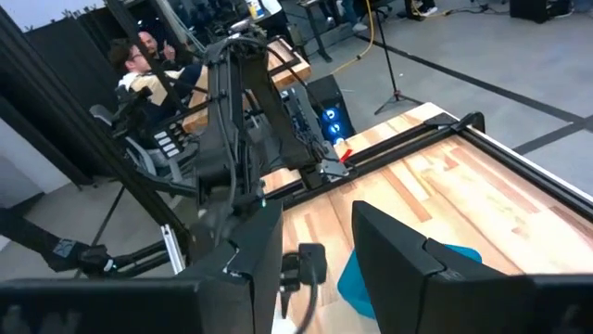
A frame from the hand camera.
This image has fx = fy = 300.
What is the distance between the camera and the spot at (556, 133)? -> 1.743 metres
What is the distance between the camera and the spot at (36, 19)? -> 3.125 metres
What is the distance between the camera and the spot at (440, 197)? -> 0.608 metres
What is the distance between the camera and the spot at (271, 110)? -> 0.596 metres
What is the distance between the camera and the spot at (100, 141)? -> 0.582 metres
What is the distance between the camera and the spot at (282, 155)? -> 0.668 metres
